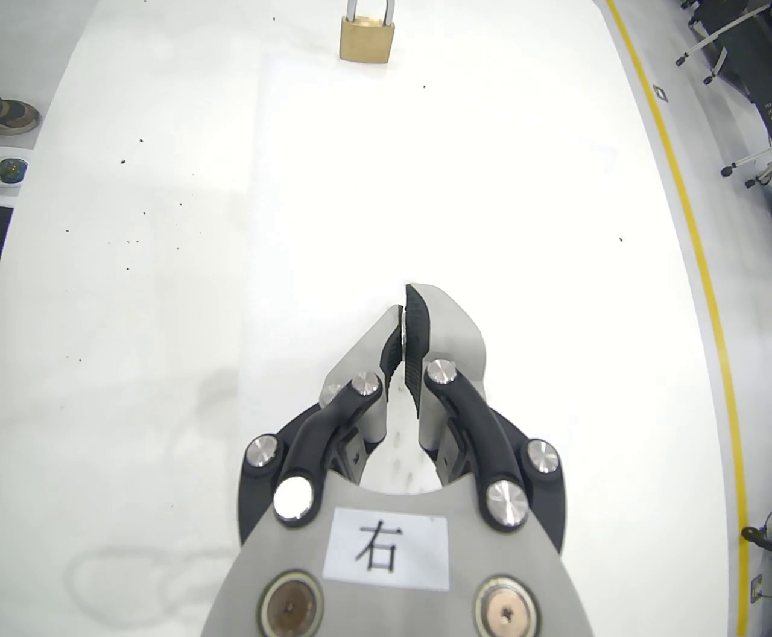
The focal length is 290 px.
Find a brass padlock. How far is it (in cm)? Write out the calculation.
Location: (365, 38)
Opposite edges: (341, 29), (393, 32)
Size in pixels = √((393 − 341)² + (32 − 29)²) = 52 px
Actual size ≈ 4.4 cm
Depth = focal length × actual size ÷ size in pixels = 290 × 4.4 ÷ 52 = 24.5 cm
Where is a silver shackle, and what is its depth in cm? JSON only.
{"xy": [350, 16], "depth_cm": 22.6}
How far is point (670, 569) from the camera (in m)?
0.21
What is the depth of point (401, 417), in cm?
19.0
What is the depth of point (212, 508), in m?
0.16
